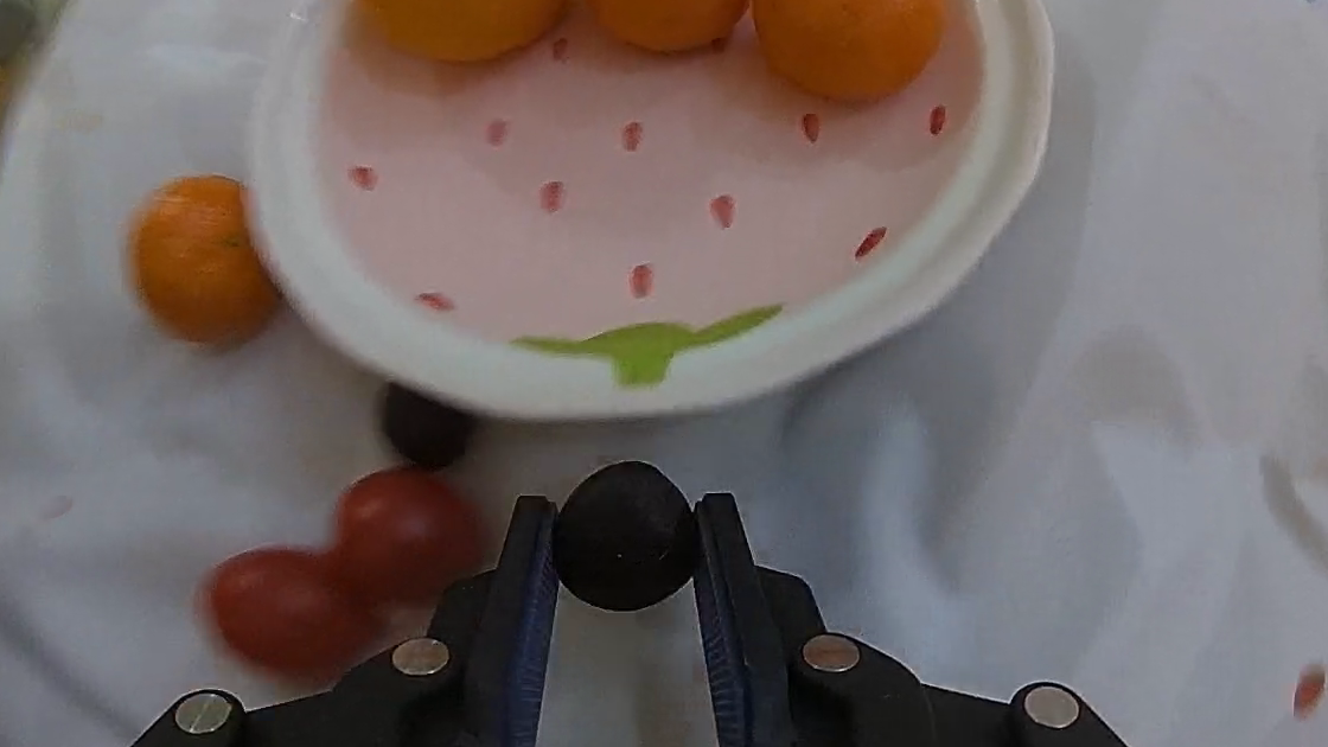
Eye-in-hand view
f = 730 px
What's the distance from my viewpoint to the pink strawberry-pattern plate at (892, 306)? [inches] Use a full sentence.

The pink strawberry-pattern plate at (892, 306) lies at roughly 4.8 inches from the camera.

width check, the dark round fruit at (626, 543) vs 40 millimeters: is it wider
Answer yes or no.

no

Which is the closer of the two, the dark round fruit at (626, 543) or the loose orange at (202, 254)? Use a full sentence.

Between the dark round fruit at (626, 543) and the loose orange at (202, 254), the one closer to the camera is the dark round fruit.

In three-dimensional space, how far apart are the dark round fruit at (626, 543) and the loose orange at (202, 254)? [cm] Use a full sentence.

The segment joining the dark round fruit at (626, 543) and the loose orange at (202, 254) has a length of 12.2 centimeters.

